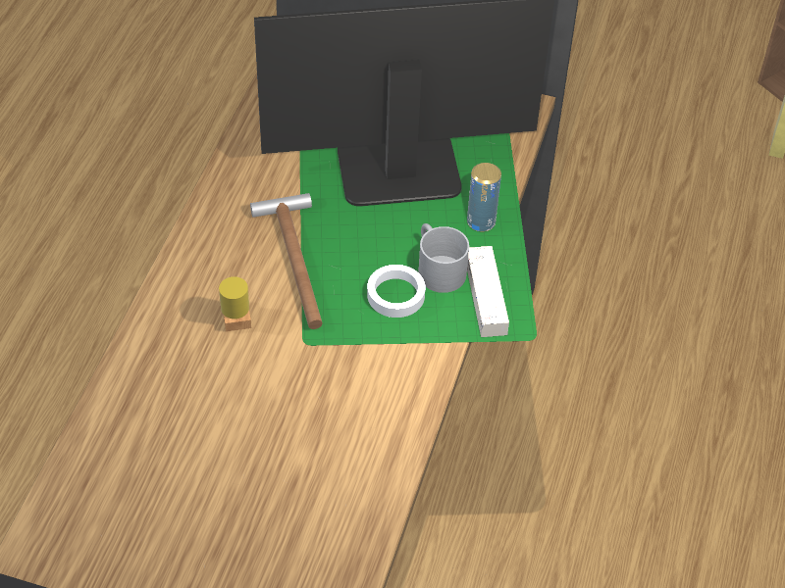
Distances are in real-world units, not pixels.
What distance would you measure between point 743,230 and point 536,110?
1066 millimetres

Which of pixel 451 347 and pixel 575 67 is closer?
pixel 451 347

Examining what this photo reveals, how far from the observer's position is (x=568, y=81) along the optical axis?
4.042 m

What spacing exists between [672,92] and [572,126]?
0.304m

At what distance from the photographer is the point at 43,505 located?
2437 mm

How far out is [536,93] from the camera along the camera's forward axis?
9.234 feet

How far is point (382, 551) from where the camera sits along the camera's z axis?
94.49 inches

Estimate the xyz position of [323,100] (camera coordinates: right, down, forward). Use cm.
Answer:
(-12.3, -34.6, 275.1)

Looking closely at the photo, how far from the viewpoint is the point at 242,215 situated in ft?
9.322

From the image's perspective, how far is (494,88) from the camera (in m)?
2.790

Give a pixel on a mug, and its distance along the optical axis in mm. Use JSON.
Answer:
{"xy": [443, 258], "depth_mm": 2781}

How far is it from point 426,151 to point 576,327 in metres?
0.760

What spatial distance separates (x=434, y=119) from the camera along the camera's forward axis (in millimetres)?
2827

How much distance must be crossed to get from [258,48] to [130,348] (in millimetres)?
558

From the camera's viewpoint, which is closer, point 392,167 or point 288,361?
point 288,361

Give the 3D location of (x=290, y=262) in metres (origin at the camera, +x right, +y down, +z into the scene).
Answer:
(-0.181, -0.057, 2.749)

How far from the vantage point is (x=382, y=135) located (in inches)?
111.84
